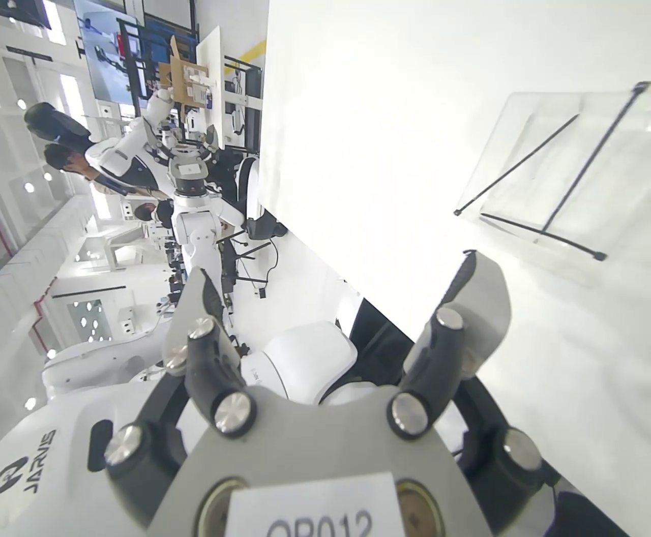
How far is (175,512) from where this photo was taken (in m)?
0.04

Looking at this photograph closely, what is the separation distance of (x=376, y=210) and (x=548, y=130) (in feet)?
0.62

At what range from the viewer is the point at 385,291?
0.34m

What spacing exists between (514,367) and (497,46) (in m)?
0.29

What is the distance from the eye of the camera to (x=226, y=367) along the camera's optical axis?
7.6cm

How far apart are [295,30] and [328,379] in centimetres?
73.2

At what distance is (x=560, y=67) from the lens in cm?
17.0

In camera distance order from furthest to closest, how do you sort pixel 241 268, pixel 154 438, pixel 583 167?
pixel 241 268
pixel 583 167
pixel 154 438

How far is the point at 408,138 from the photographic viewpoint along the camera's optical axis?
28.0cm

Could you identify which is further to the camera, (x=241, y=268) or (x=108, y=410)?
(x=241, y=268)

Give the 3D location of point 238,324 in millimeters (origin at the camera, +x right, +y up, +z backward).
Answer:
(-1765, -1300, -4432)

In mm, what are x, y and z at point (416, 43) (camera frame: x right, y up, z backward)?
(97, 241, -258)

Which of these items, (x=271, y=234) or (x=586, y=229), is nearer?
(x=586, y=229)

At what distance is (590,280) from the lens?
0.559 ft

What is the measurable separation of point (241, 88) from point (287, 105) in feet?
8.46

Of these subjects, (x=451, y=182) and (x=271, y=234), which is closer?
(x=451, y=182)

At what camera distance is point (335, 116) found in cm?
38.6

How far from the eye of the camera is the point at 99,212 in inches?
181.59

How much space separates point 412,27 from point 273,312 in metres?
2.83

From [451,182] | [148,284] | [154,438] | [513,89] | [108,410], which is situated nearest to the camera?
[154,438]

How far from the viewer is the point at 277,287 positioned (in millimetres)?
2594

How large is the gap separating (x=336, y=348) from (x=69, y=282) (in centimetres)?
628.8

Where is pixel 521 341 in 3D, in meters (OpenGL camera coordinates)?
(0.174, -0.077, -0.209)
